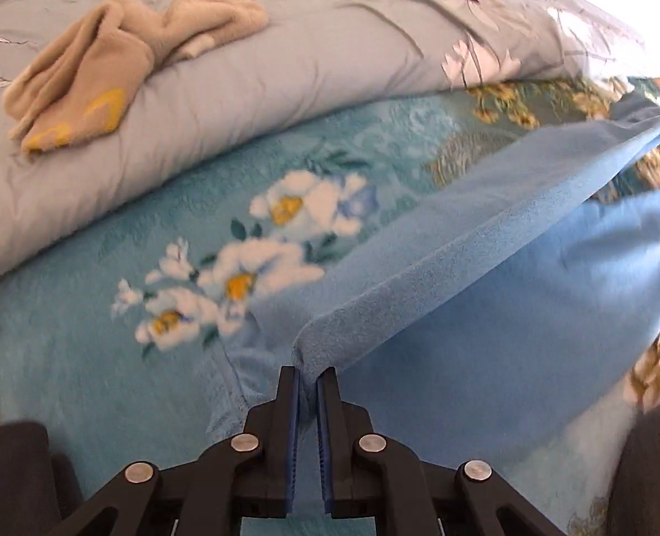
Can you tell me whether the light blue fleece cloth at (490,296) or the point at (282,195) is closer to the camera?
The light blue fleece cloth at (490,296).
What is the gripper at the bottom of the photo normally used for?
Grasping and holding things
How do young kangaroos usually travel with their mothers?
Young kangaroos are usually carried in their mother's pouch.
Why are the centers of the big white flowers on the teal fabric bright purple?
The centers of those white flowers are yellow-orange, not purple.
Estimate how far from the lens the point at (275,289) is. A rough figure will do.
About 26 cm.
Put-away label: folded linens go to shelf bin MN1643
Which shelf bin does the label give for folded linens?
The label says folded linens go to shelf bin MN1643.
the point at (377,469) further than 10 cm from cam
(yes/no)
No.
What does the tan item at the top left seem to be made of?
Soft, fuzzy fabric
